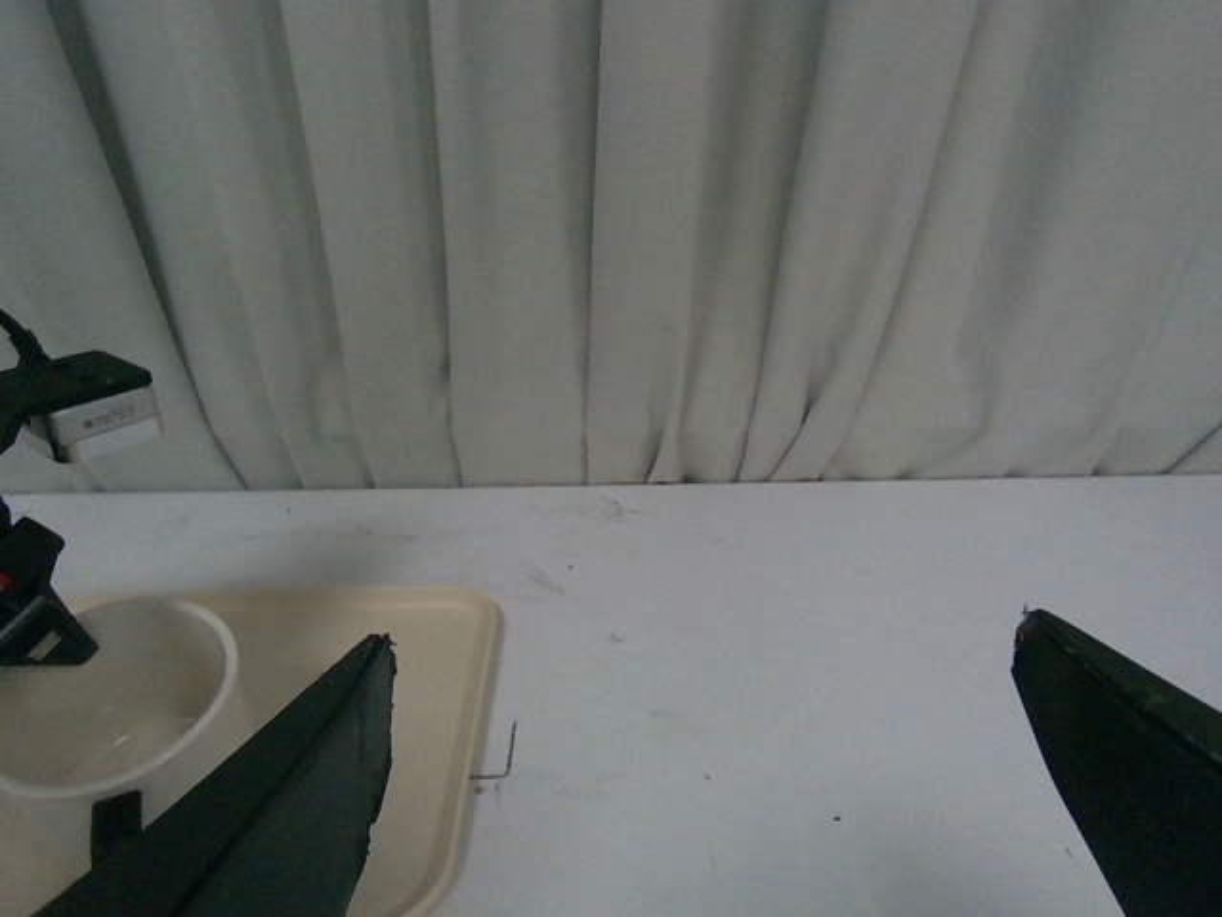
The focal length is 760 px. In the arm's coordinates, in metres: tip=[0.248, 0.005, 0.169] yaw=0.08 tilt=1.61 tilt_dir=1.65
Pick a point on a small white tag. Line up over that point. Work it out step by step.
Small white tag: at (96, 423)
Spot straight below the gripper: below the image
Offset right in the image ≈ -0.221 m
Offset up in the image ≈ 0.203 m
Image right, in the arm's axes = (cos(yaw), sin(yaw)) = (cos(0.08), sin(0.08)) = (0.997, 0.080)
Image up, in the arm's axes = (-sin(yaw), cos(yaw)) = (-0.080, 0.997)
Move = offset right × image right + offset up × image up = -0.221 × (0.997, 0.080) + 0.203 × (-0.080, 0.997) = (-0.237, 0.185) m
Goal = tip + move = (0.248, 0.005) + (-0.237, 0.185) = (0.011, 0.190) m
Length of the move = √((-0.237)² + 0.185²) = 0.301 m
Lined up before the move (within 0.02 m)? 0.301 ≥ 0.02, so no
